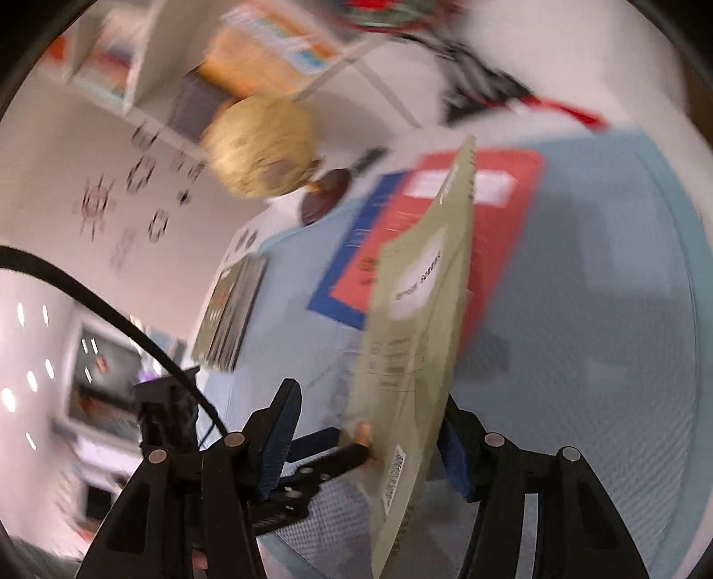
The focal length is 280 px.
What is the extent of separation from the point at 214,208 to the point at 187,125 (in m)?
1.277

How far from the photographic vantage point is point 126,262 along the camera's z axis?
3.922 ft

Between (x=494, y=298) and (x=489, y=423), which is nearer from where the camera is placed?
(x=489, y=423)

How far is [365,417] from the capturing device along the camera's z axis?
203 millimetres

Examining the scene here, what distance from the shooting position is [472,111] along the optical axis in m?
0.298

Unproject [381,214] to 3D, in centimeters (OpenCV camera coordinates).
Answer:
(2.7, -12.6, 32.1)

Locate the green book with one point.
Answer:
[414,356]

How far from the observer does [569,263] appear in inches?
6.18

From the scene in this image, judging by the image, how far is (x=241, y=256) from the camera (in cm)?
73.8

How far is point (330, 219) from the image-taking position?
0.420m

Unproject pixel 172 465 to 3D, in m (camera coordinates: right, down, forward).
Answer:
(-0.059, 0.046, 0.062)

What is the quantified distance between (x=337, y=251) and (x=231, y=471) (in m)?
0.320

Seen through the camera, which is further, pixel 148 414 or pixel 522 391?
pixel 522 391

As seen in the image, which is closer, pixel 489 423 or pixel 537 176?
pixel 489 423

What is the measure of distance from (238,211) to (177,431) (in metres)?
1.956

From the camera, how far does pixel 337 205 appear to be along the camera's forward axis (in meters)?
0.445

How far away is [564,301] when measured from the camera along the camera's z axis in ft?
0.501

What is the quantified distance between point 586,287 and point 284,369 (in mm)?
331
